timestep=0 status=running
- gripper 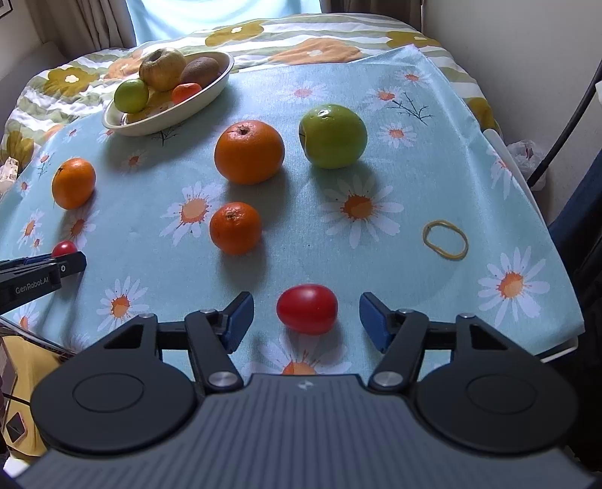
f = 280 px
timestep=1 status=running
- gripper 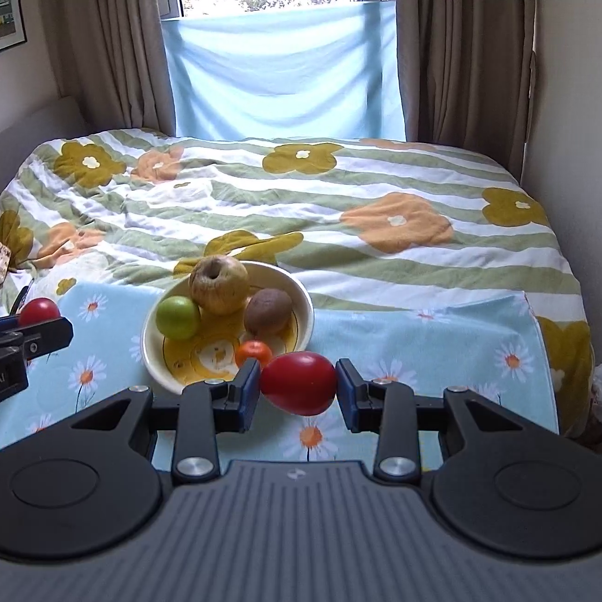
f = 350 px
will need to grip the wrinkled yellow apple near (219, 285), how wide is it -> 2.9 inches
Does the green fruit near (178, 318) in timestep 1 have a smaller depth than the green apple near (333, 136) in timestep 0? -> no
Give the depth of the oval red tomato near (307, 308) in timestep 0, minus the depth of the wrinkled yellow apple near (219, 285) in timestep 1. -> -9.8 inches
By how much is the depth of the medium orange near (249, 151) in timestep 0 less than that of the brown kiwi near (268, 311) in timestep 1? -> 6.8 inches
